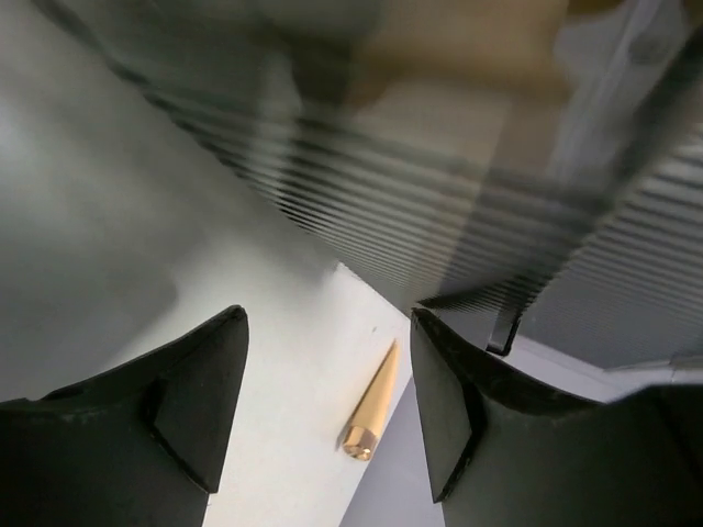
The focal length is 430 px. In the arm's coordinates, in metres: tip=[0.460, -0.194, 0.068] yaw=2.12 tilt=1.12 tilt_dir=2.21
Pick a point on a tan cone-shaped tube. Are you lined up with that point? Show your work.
Tan cone-shaped tube: at (367, 422)
Spot straight below the gripper: (210, 269)
Gap right in the image: about 0.113 m
Gap up in the image: about -0.331 m
Image right, in the arm's axes = (cos(yaw), sin(yaw)) = (cos(2.12), sin(2.12)) = (-0.522, 0.853)
Image up, in the arm's axes = (-sin(yaw), cos(yaw)) = (-0.853, -0.522)
Move = gap right * image right + gap up * image up = 0.113 * (-0.522, 0.853) + (-0.331) * (-0.853, -0.522) = (0.223, 0.269) m
Target = tip + move = (0.460, -0.194) + (0.223, 0.269) = (0.683, 0.075) m
Distance to move = sqrt(0.223^2 + 0.269^2) = 0.349 m
Lined up (within 0.02 m)? 0.349 >= 0.02, so no
